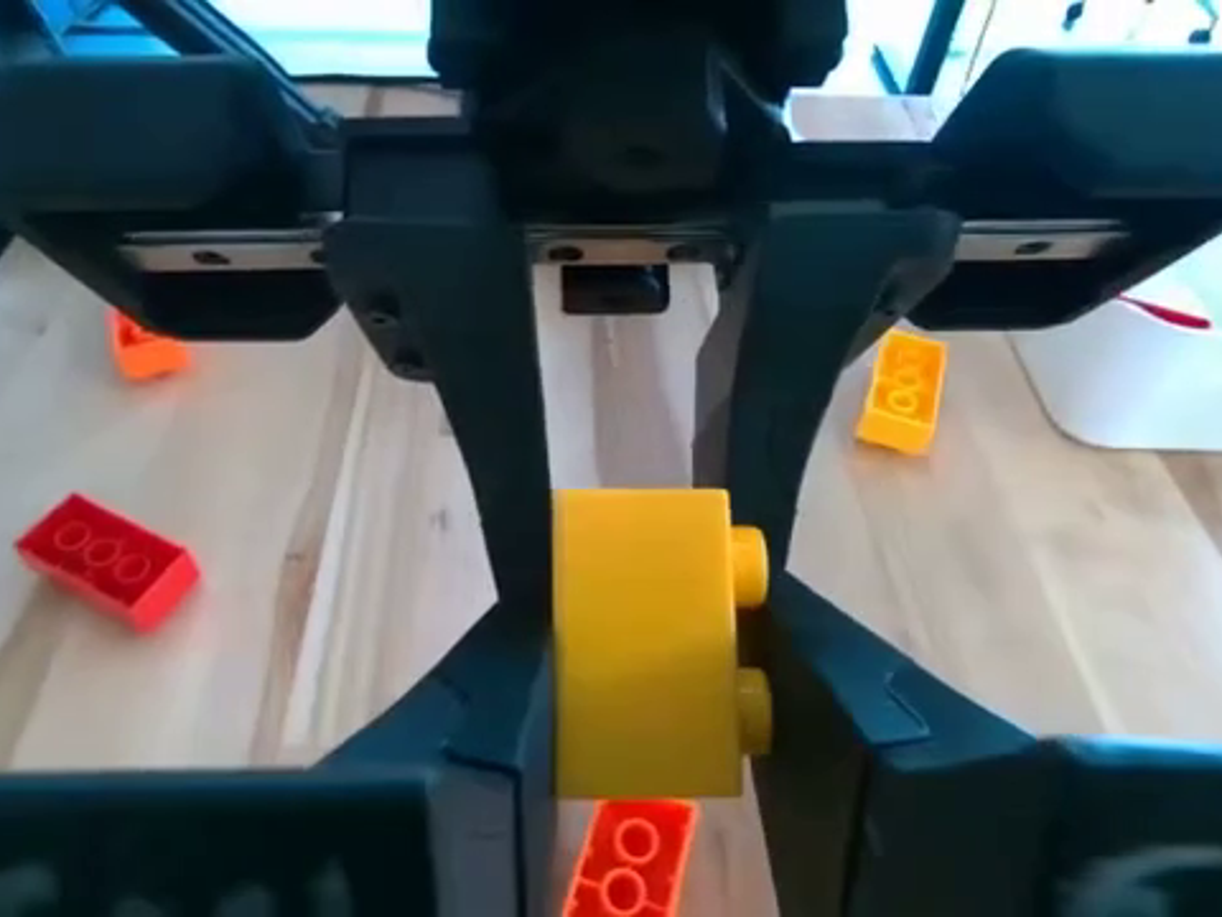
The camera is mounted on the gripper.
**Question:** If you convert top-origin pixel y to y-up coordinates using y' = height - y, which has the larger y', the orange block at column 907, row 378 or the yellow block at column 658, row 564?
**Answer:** The orange block.

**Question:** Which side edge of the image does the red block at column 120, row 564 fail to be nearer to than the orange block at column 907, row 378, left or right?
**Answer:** Right.

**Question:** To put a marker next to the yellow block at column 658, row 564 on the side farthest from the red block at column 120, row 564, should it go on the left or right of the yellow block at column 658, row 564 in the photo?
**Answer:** Right.

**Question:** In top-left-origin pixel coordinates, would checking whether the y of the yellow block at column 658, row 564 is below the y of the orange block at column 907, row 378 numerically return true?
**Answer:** No.

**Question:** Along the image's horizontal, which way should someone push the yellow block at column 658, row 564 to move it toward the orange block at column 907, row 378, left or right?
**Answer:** Right.

